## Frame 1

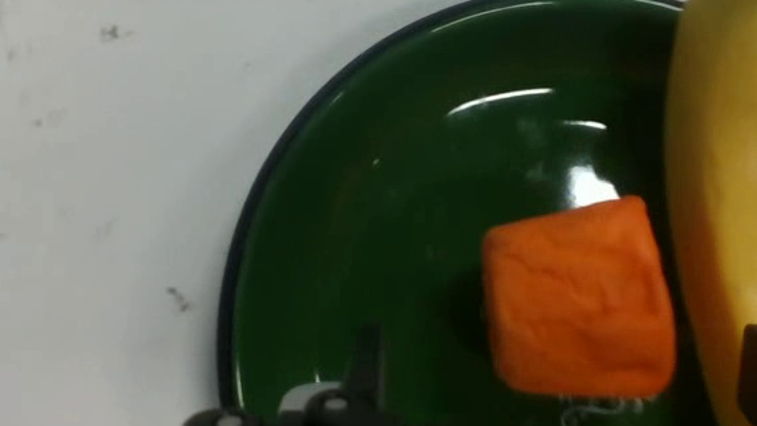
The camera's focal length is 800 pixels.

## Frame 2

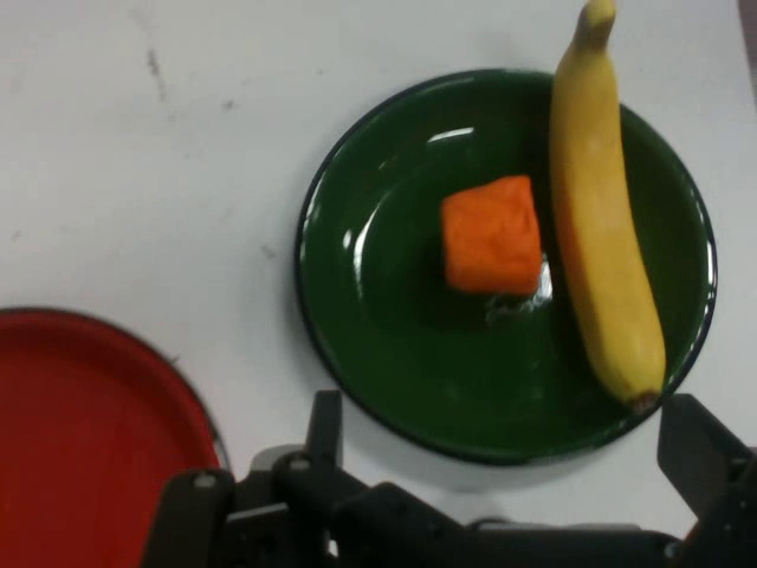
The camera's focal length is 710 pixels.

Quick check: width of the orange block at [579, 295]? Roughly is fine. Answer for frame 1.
0.05 m
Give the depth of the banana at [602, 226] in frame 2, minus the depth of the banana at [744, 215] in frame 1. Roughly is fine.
0.13 m
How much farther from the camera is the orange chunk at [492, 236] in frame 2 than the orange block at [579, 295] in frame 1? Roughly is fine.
0.14 m
